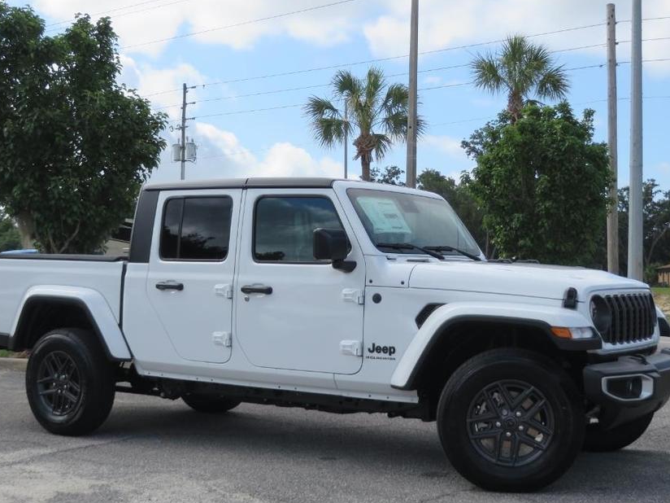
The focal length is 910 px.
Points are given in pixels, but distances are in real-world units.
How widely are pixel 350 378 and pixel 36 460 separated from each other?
231cm

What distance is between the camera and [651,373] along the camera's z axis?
5323 millimetres

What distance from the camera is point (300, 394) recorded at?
620 centimetres

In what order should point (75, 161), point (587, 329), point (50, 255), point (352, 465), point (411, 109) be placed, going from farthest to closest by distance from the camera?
point (411, 109)
point (75, 161)
point (50, 255)
point (352, 465)
point (587, 329)

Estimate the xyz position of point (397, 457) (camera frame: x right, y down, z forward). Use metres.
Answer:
(0.45, 1.49, 6.57)

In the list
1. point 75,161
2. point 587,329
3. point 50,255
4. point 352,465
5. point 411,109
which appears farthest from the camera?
point 411,109

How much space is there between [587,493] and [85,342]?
3.94 m

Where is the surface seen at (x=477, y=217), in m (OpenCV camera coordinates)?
(10.49, -2.48, 66.75)

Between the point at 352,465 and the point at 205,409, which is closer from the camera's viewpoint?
the point at 352,465

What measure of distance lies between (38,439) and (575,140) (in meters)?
14.0

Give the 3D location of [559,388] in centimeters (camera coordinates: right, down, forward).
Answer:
(131, 80, 526)

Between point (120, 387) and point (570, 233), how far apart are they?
13.6 m

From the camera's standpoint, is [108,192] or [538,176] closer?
[108,192]

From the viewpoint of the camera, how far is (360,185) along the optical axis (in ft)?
21.3

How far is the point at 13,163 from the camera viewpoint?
12222 mm

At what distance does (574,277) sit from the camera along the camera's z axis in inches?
215

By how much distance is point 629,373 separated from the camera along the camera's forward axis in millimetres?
5230

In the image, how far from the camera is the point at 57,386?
727cm

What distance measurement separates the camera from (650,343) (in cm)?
591

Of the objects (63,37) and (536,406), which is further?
(63,37)

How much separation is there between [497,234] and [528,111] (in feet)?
8.87

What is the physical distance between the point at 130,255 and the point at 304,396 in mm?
1887

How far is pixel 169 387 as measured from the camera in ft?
22.9
